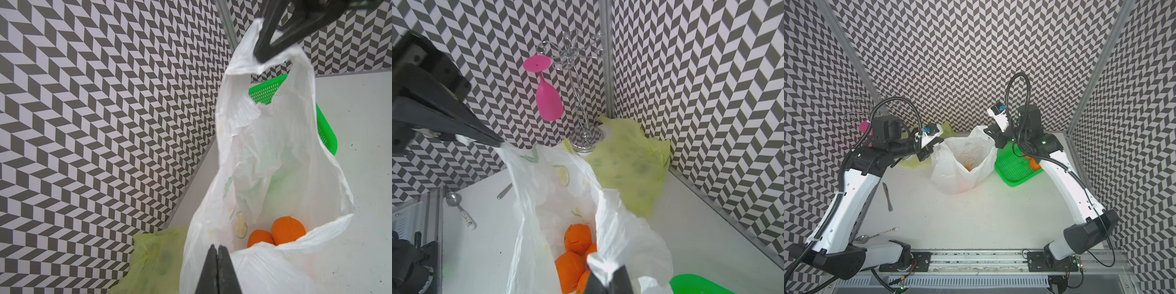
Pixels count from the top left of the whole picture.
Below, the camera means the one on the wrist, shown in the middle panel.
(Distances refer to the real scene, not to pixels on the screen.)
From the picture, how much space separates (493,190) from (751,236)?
0.757 meters

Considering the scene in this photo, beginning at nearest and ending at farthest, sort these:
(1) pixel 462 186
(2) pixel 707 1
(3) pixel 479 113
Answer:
(2) pixel 707 1, (3) pixel 479 113, (1) pixel 462 186

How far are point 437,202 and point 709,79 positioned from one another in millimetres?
855

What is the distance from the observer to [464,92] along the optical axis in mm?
229

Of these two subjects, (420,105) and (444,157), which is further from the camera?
(444,157)

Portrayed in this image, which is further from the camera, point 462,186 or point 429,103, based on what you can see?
point 462,186

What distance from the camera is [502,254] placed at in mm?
491

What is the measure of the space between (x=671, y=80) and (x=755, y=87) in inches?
7.76

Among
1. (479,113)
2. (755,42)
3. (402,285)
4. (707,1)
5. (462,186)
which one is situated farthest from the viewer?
(462,186)

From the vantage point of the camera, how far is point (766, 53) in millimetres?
299

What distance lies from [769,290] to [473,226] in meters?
0.763

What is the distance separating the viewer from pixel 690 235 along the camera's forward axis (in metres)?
0.480

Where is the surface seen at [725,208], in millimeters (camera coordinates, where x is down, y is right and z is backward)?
(150, 362, -466)

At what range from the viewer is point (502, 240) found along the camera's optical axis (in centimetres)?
52.0

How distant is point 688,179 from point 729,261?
0.218 metres

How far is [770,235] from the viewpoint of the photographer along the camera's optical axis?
38.3 centimetres

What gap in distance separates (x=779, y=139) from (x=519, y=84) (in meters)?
0.673

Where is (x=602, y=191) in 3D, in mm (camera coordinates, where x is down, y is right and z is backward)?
(32, 12, -139)

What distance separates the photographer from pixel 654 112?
60.1 cm

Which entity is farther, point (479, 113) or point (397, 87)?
point (479, 113)

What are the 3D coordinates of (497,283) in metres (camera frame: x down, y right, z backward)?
(0.308, -0.217, -0.446)

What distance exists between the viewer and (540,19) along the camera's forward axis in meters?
0.566

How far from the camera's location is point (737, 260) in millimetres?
426
